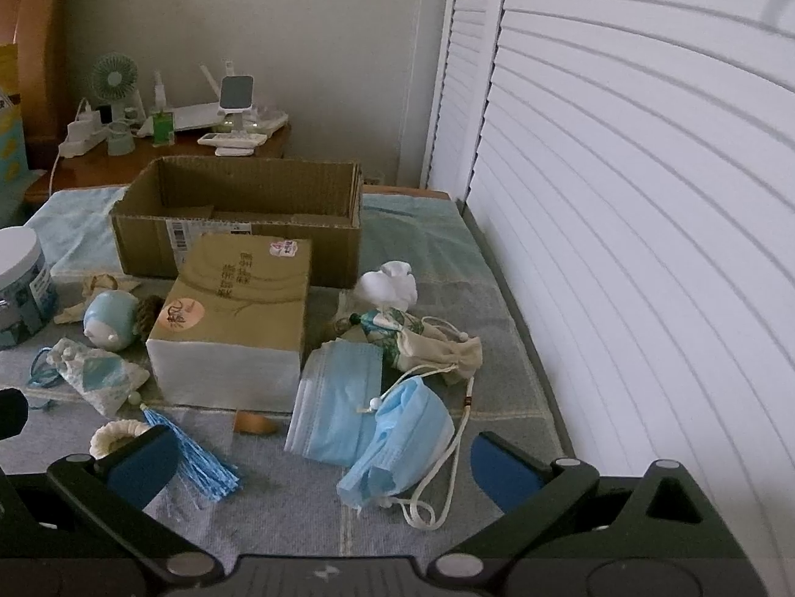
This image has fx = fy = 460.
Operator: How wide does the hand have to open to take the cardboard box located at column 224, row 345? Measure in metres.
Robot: I'd say 0.093 m.
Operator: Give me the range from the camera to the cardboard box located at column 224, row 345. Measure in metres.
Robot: 0.262 m.
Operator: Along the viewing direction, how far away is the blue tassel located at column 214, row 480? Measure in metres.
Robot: Close to 0.251 m.
